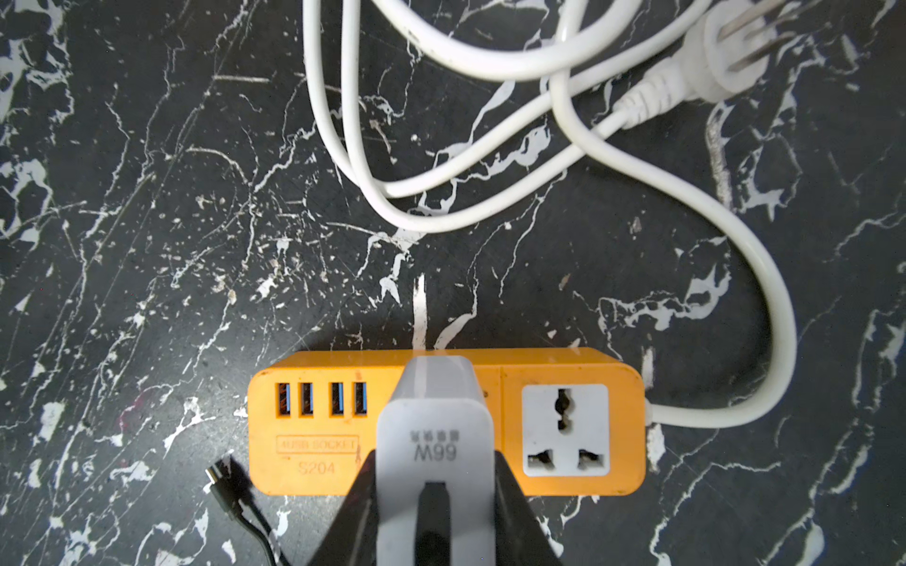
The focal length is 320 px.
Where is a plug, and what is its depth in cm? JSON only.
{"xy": [718, 63], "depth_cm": 12.6}
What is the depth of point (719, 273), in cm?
15.2
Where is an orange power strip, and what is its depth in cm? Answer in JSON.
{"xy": [319, 397], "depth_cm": 12.6}
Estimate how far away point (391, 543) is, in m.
0.062
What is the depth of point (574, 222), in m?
0.153
